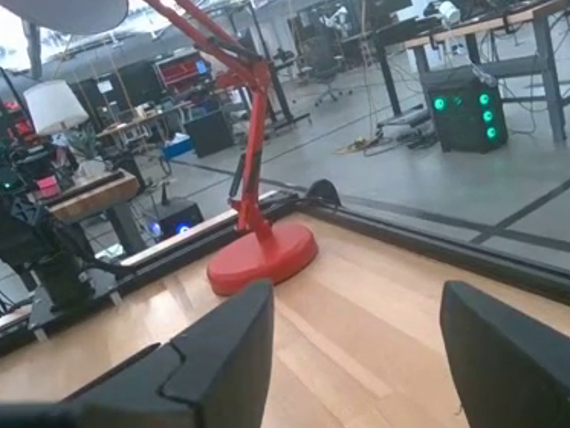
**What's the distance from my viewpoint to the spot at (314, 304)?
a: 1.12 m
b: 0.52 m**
b

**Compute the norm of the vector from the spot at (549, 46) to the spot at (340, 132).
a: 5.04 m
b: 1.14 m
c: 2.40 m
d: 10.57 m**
c

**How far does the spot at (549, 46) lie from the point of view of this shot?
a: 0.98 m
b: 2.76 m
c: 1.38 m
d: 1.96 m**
b

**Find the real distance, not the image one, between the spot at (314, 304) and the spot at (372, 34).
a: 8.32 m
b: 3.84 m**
b

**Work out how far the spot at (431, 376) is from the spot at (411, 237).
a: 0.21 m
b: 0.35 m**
a

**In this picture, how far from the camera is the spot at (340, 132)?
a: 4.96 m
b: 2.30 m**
a

